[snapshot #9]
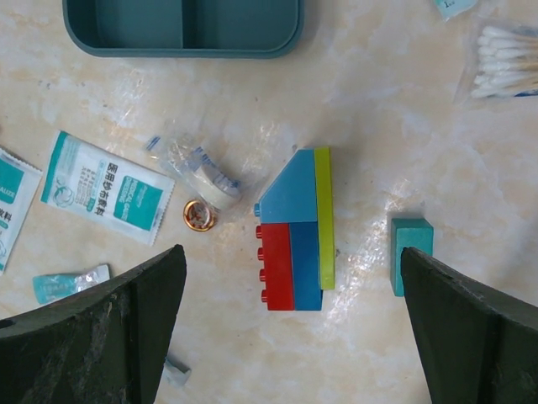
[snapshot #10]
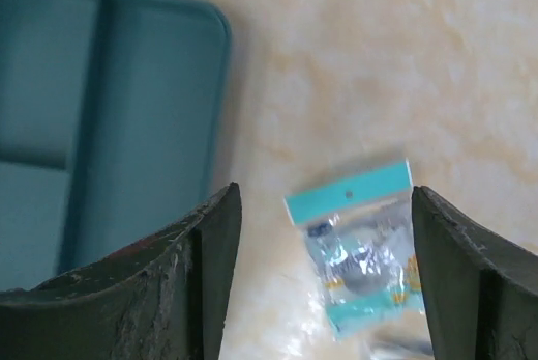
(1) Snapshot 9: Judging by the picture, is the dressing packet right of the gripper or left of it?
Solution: Left
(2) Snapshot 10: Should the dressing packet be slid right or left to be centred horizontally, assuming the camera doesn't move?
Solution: Left
